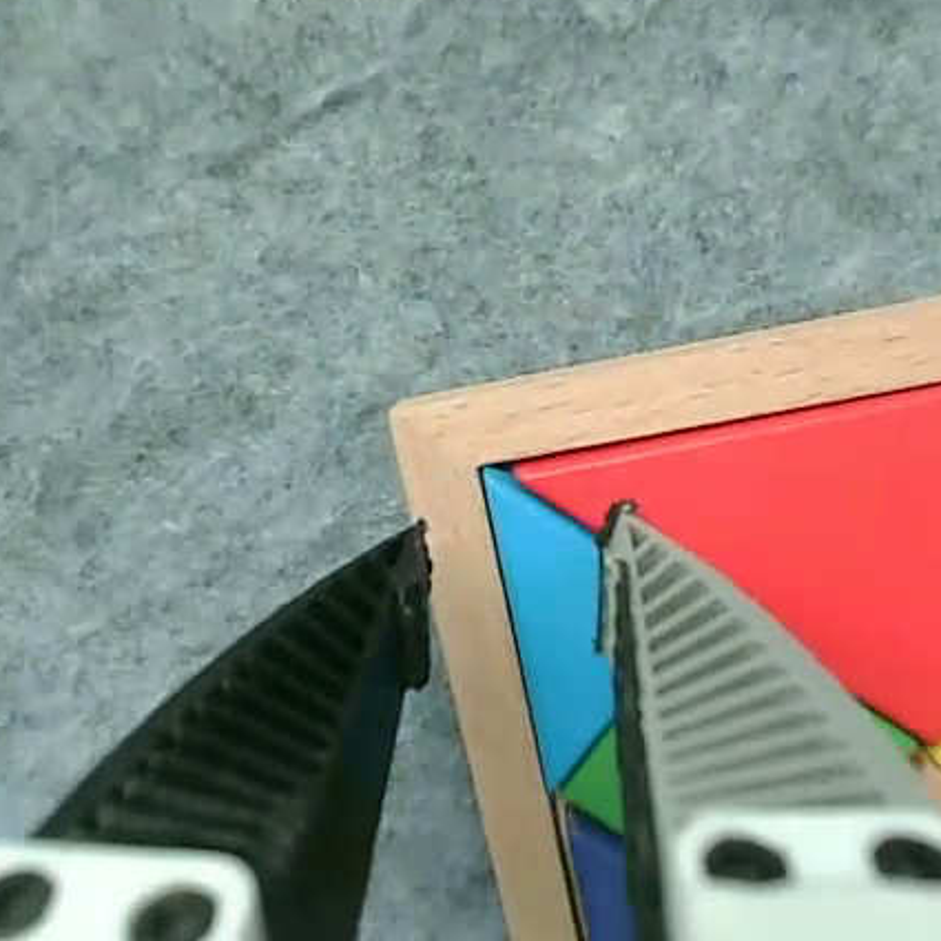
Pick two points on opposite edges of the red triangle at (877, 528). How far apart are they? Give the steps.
Physical size ≈ 4.5 cm
Edges: (854, 402), (914, 730)
Apparent size = sqrt((914 - 854)^2 + (730 - 402)^2) = 333 px
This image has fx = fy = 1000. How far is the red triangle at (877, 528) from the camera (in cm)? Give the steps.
Distance from the camera = focal length * physical size / apparent size = 1000 * 4.5 / 333 = 13.5 cm
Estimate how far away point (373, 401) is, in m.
0.14
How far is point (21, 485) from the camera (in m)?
0.15
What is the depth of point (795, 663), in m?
0.10
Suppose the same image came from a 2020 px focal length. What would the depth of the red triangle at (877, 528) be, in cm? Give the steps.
Distance from the camera = focal length * physical size / apparent size = 2020 * 4.5 / 333 = 27.3 cm
